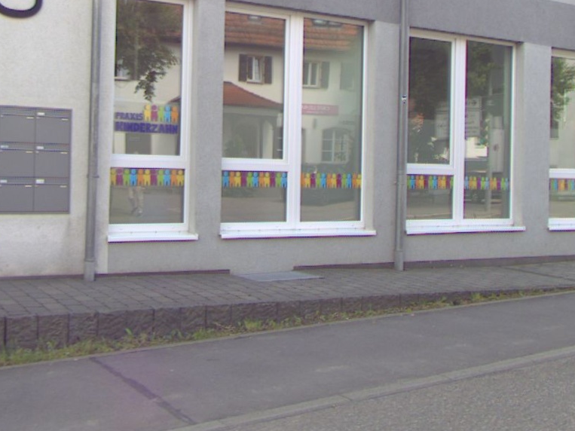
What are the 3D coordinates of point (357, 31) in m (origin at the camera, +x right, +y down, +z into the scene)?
(0.89, -2.30, 9.83)

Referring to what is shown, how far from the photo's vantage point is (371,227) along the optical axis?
9942 millimetres

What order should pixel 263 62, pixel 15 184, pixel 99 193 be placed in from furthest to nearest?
pixel 263 62 → pixel 99 193 → pixel 15 184

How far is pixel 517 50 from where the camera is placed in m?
11.5

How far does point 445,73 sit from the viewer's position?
35.6 ft

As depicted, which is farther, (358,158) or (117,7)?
(358,158)

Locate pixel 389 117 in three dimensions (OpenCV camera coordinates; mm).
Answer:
(1304, -1245, 10029)

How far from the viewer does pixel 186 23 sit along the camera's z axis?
821 cm

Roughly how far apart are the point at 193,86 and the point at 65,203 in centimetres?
196

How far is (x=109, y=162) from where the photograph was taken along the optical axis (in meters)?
7.76

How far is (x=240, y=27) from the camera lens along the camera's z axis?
10.6m

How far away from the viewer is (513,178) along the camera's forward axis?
11651 millimetres

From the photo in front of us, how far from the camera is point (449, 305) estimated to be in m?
7.99

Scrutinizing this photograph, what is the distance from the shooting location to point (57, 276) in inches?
289

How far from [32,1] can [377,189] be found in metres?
5.02

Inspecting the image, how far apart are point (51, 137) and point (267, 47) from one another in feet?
14.3

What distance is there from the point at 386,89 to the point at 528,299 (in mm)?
3076

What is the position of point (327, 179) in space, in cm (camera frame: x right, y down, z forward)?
(48, -44, 966)

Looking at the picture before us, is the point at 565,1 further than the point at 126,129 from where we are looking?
Yes

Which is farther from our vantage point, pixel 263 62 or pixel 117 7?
pixel 263 62

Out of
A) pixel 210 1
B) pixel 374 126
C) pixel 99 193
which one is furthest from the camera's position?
pixel 374 126

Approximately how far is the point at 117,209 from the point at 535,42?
7039 mm

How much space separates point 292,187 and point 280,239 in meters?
0.67
